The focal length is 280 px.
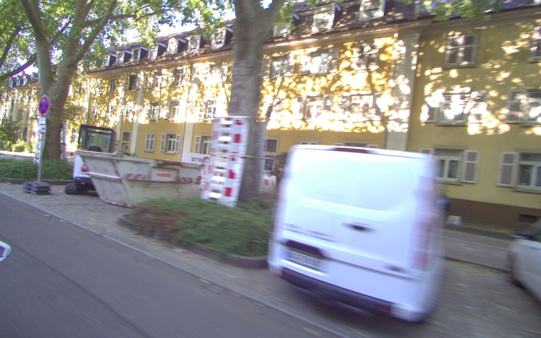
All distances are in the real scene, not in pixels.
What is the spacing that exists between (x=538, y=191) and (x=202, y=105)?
21.8 metres

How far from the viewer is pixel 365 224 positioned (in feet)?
9.43

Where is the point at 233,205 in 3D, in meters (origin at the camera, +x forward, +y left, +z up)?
(5.26, 0.73, -0.53)

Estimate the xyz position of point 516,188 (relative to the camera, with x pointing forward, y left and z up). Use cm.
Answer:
(1299, -1145, -54)

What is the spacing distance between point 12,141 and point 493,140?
179 feet

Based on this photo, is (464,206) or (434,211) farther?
(464,206)

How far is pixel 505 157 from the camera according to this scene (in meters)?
13.2

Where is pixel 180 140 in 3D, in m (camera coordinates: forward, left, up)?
(24.43, 7.98, 3.06)

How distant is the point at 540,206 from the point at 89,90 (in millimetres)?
41282

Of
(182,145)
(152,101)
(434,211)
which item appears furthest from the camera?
(152,101)

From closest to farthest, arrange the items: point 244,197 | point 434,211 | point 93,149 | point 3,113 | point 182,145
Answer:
1. point 434,211
2. point 244,197
3. point 93,149
4. point 182,145
5. point 3,113

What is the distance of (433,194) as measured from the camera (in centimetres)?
280

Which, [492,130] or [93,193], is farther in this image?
[492,130]

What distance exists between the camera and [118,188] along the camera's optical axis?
7926mm

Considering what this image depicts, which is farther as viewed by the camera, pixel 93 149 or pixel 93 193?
pixel 93 193

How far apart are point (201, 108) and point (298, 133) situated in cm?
938

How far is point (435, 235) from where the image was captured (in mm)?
2768

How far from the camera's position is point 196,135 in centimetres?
2349

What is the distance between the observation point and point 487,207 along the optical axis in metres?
13.5

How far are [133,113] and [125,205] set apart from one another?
23.3 meters

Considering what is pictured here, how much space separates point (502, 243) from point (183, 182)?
11.1m

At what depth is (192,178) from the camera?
10.0 m

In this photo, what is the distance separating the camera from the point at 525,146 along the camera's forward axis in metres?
12.9
